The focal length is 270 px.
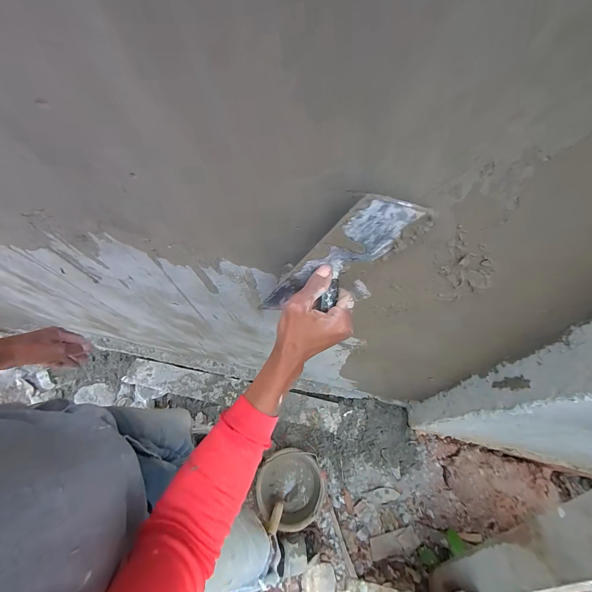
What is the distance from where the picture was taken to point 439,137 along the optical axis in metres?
0.220

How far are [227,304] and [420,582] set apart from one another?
117.8cm

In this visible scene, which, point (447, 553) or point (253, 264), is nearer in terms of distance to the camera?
point (253, 264)

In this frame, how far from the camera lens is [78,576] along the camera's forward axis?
21.5cm

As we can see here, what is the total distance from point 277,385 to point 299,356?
0.153ft

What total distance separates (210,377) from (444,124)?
4.406ft

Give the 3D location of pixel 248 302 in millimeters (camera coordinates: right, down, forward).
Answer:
(-100, 13, 570)

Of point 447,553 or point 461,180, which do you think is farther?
point 447,553

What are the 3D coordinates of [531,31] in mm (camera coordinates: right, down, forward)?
(140, -157, 161)

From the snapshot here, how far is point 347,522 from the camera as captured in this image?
1.067 meters

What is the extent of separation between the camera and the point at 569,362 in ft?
1.239

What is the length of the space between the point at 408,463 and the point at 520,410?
2.639 feet

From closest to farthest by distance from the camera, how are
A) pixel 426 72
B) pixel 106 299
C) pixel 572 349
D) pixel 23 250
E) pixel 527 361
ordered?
pixel 426 72
pixel 572 349
pixel 527 361
pixel 23 250
pixel 106 299

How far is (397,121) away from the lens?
0.713ft

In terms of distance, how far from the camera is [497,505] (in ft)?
3.353

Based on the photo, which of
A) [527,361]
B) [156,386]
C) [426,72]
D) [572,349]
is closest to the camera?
[426,72]

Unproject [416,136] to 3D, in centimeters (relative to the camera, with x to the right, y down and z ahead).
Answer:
(9.9, -13.1, 22.4)

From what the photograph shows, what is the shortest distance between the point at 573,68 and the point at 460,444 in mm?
1287

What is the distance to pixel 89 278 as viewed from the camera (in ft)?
2.167

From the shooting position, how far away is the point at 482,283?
0.349 metres

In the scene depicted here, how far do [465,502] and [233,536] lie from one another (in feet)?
3.201

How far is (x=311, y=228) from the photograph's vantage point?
0.382 metres

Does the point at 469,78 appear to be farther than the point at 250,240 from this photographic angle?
No
